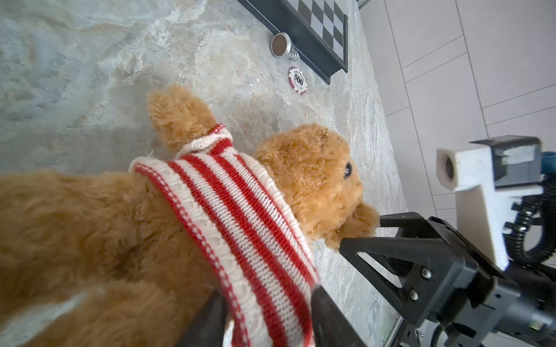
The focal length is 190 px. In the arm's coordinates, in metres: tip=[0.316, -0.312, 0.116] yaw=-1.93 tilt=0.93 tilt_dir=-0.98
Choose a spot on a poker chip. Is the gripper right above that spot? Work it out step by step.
Poker chip: pixel (298, 82)
Going straight down, the gripper lands at: (266, 297)
Offset right in the image ≈ 0.137 m
Offset up in the image ≈ 0.249 m
Image right, in the arm's axes = (cos(yaw), sin(yaw)) = (cos(-1.93), sin(-1.93)) = (-0.352, -0.936)
Image up, in the arm's axes = (-sin(yaw), cos(yaw)) = (0.936, -0.352)
Move = offset right * image right + offset up * image up = 0.137 * (-0.352, -0.936) + 0.249 * (0.936, -0.352) = (0.185, -0.216) m
Target = tip + move = (0.316, -0.312) + (0.185, -0.216) = (0.501, -0.528) m
Distance to move = sqrt(0.185^2 + (-0.216)^2) = 0.284 m
Lined up (within 0.02 m)? 0.284 >= 0.02, so no
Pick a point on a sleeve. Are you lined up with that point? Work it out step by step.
Sleeve: pixel (217, 141)
Going straight down, the gripper lands at: (266, 297)
Offset right in the image ≈ -0.015 m
Offset up in the image ≈ 0.087 m
Image right, in the arm's axes = (cos(yaw), sin(yaw)) = (cos(-1.93), sin(-1.93)) = (-0.352, -0.936)
Image up, in the arm's axes = (-sin(yaw), cos(yaw)) = (0.936, -0.352)
Move = offset right * image right + offset up * image up = -0.015 * (-0.352, -0.936) + 0.087 * (0.936, -0.352) = (0.087, -0.017) m
Target = tip + move = (0.316, -0.312) + (0.087, -0.017) = (0.403, -0.329) m
Distance to move = sqrt(0.087^2 + (-0.017)^2) = 0.089 m
Lined up (within 0.02 m)? 0.089 >= 0.02, so no
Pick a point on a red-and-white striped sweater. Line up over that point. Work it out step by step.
Red-and-white striped sweater: pixel (223, 194)
Going straight down, the gripper lands at: (266, 297)
Offset right in the image ≈ -0.022 m
Offset up in the image ≈ 0.046 m
Image right, in the arm's axes = (cos(yaw), sin(yaw)) = (cos(-1.93), sin(-1.93)) = (-0.352, -0.936)
Image up, in the arm's axes = (-sin(yaw), cos(yaw)) = (0.936, -0.352)
Move = offset right * image right + offset up * image up = -0.022 * (-0.352, -0.936) + 0.046 * (0.936, -0.352) = (0.051, 0.004) m
Target = tip + move = (0.316, -0.312) + (0.051, 0.004) = (0.367, -0.308) m
Distance to move = sqrt(0.051^2 + 0.004^2) = 0.051 m
Lined up already (within 0.02 m)? 0.051 >= 0.02, so no
